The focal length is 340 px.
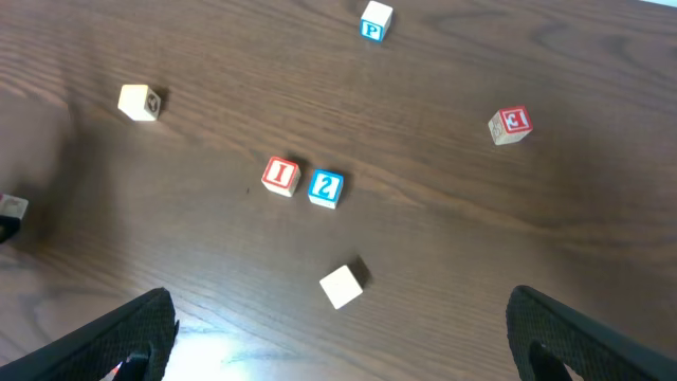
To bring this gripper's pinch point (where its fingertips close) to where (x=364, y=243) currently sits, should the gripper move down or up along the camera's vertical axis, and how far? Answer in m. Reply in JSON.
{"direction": "down", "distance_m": 0.023}

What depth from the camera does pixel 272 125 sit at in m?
0.406

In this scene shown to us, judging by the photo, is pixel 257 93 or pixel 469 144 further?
pixel 257 93

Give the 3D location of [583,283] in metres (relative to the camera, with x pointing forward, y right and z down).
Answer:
(0.346, 0.252, 0.096)

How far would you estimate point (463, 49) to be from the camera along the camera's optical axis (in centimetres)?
43.0

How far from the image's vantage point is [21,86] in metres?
0.431

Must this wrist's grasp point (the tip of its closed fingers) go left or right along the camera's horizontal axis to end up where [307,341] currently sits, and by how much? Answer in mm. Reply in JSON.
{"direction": "left", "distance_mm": 27}

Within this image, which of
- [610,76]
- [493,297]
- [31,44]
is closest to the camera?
[493,297]

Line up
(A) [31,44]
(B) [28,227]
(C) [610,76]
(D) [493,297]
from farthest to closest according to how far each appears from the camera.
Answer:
(A) [31,44] → (C) [610,76] → (B) [28,227] → (D) [493,297]

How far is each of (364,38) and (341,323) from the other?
34.2 centimetres

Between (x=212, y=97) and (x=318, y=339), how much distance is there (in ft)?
0.996

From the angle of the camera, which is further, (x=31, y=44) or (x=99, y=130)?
(x=31, y=44)

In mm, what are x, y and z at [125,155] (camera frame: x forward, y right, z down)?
(401, -247, -40)

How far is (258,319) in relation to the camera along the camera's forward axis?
34.6 centimetres

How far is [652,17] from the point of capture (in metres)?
0.436

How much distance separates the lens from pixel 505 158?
386mm

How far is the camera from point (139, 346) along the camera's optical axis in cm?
8.2

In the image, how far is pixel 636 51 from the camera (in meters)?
0.422

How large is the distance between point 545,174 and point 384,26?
0.828ft

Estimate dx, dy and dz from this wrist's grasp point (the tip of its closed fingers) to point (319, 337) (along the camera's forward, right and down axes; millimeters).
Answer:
(244, -15, 112)

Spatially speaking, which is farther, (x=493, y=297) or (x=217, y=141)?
(x=217, y=141)

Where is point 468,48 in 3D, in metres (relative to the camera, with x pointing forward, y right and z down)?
(0.430, 0.167, -0.177)

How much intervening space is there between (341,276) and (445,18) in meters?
0.355

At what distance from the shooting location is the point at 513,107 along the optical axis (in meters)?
0.370

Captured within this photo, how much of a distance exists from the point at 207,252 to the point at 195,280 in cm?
3.1

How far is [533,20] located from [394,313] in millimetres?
407

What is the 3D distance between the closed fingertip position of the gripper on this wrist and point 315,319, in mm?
268
